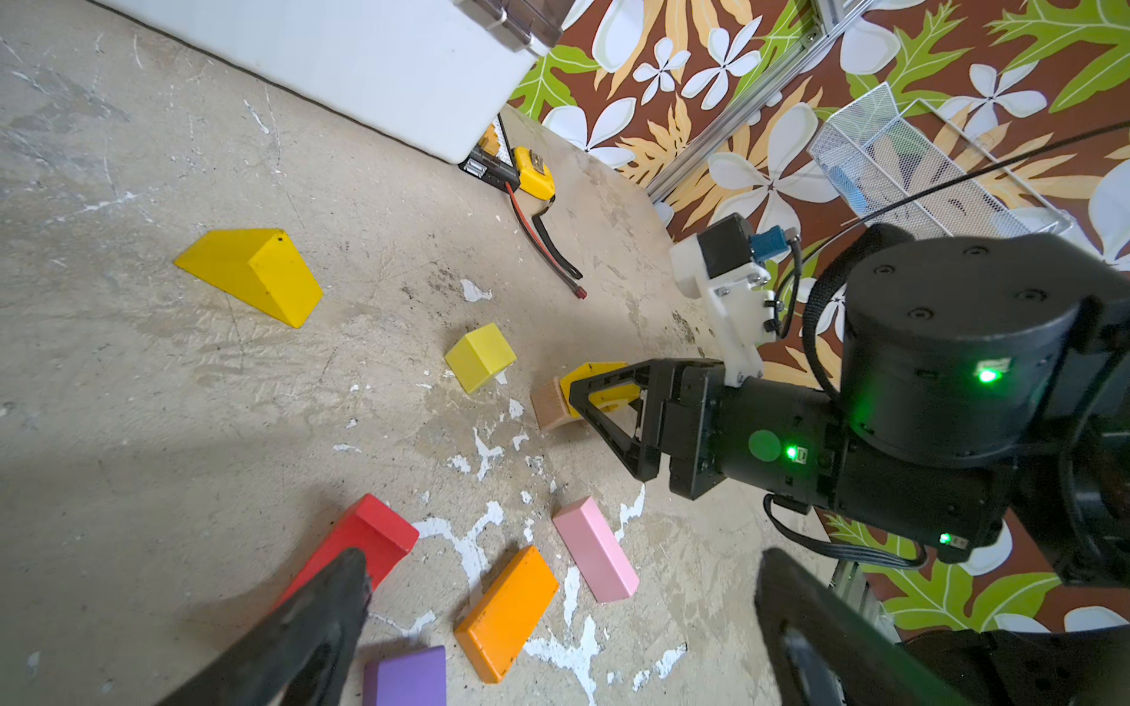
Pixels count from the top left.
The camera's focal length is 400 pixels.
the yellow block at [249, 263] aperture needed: 38 mm.
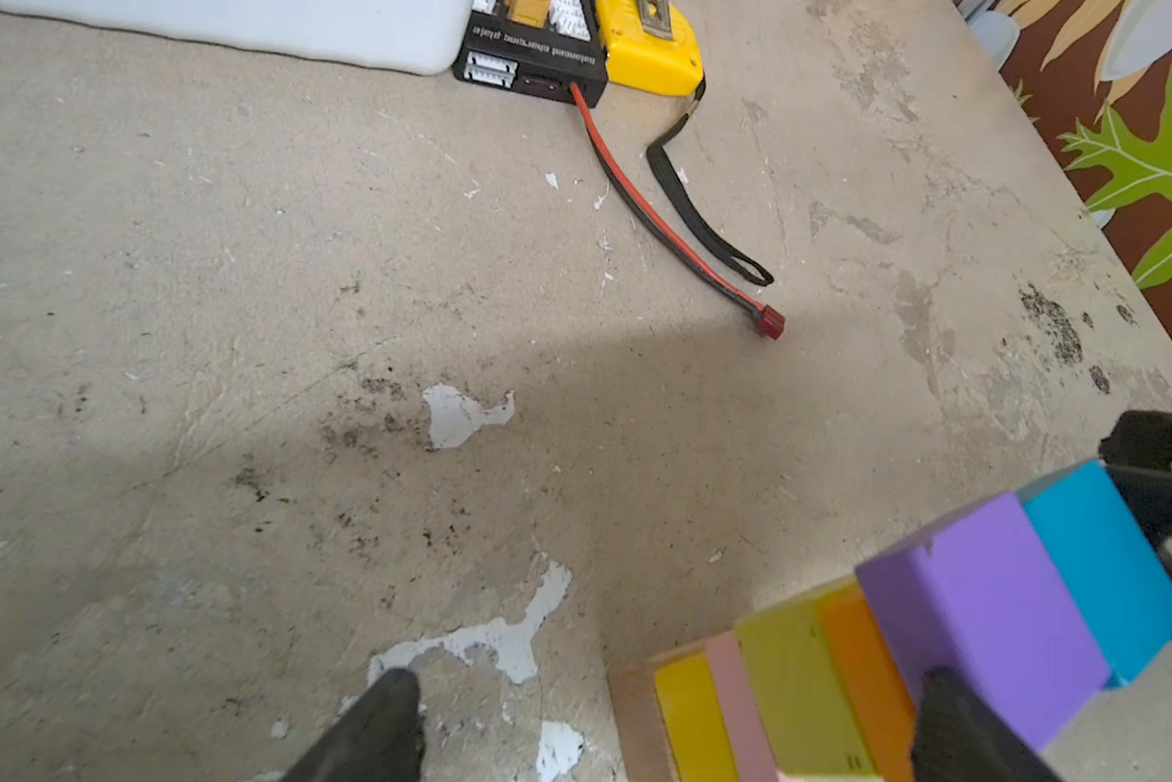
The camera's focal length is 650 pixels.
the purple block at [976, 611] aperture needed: 31 mm.
